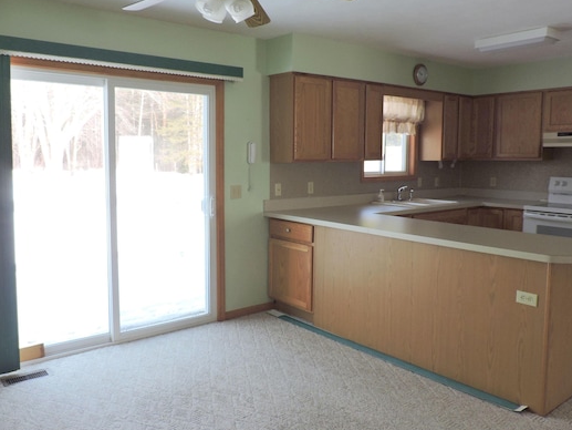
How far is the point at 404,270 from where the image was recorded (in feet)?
11.1

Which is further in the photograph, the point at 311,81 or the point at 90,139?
the point at 311,81

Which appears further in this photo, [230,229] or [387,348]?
[230,229]

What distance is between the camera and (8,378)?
3084mm

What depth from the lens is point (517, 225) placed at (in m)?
5.24

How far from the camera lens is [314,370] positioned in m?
3.31

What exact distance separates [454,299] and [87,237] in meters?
2.49

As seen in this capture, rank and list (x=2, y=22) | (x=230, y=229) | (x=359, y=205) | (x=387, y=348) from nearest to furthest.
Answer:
1. (x=2, y=22)
2. (x=387, y=348)
3. (x=230, y=229)
4. (x=359, y=205)

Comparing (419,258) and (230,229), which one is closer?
(419,258)

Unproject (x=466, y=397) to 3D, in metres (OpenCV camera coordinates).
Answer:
(1.04, 1.05, 2.99)

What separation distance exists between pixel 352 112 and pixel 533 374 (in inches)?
102

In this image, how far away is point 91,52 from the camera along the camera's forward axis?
128 inches

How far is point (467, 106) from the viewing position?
18.9 ft

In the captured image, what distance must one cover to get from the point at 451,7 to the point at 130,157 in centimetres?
245

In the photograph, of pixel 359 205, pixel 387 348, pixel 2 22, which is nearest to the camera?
pixel 2 22

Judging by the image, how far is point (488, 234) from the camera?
3224mm

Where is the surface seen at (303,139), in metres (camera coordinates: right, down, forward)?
(0.15, -0.64, 4.22)

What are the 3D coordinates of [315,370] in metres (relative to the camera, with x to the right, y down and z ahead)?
(0.19, 1.01, 3.31)

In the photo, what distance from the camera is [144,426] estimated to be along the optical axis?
2.61 m

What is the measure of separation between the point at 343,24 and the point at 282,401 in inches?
106

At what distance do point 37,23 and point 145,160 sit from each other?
45.1 inches

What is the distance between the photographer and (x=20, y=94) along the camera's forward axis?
10.3 feet

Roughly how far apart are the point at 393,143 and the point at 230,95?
2.17 meters
